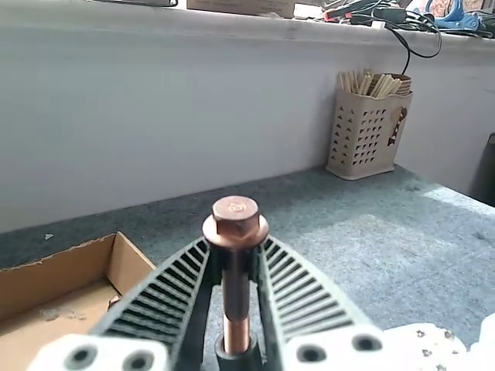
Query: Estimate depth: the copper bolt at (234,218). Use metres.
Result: 0.115m
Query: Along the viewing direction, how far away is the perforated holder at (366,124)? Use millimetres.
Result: 624mm
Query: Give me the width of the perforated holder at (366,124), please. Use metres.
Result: 0.138m
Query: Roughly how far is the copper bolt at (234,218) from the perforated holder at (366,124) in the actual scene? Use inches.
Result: 22.3in
